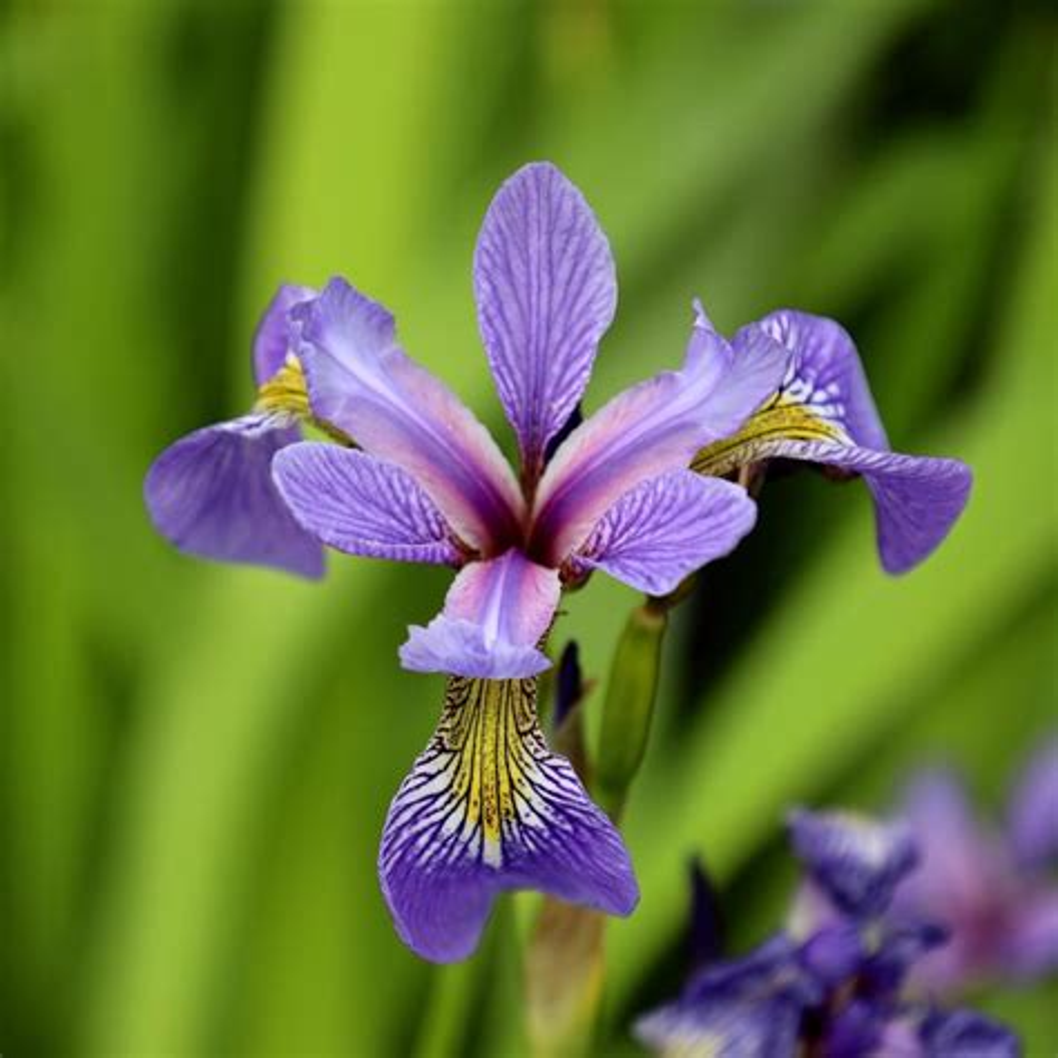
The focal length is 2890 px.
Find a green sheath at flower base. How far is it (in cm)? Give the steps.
Location: (630, 704)
Endpoints: (608, 813), (650, 601)
Size in the image = √((650 - 608)² + (813 - 601)²) = 216 px
Real size ≈ 2.0 cm
Distance = focal length × real size / size in the image = 2890 × 2.0 / 216 = 26.8 cm
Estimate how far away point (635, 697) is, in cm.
26.7
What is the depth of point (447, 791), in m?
0.249
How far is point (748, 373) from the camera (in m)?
0.255
